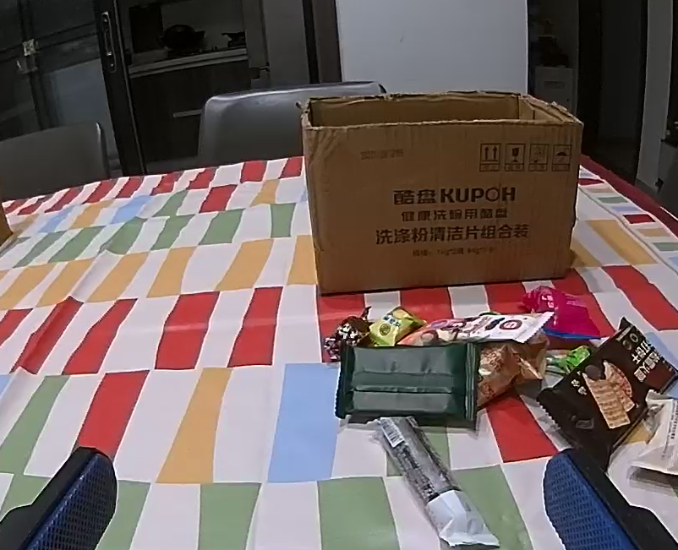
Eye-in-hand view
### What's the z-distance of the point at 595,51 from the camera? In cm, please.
Looks like 317.9 centimeters.

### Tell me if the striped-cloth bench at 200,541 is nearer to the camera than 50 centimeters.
yes

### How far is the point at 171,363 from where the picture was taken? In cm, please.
I'd estimate 39.1 centimeters.

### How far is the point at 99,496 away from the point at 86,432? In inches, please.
10.7 inches

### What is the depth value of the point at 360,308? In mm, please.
About 443 millimeters from the camera.

